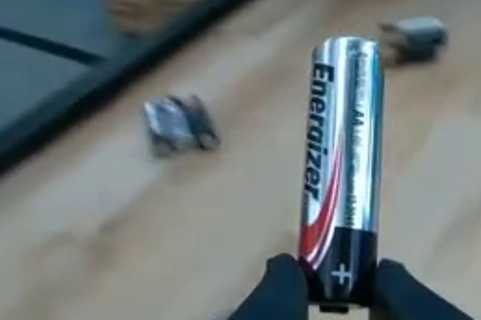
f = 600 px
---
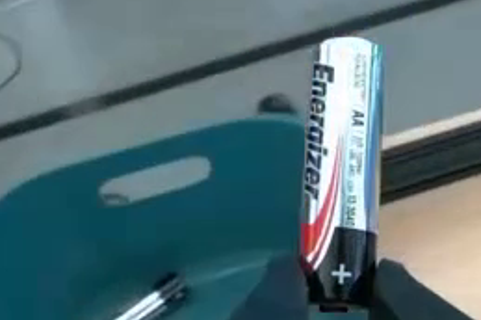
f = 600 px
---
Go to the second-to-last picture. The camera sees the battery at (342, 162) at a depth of 10.5 cm.
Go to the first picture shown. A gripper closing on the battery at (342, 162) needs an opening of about 1.3 cm.
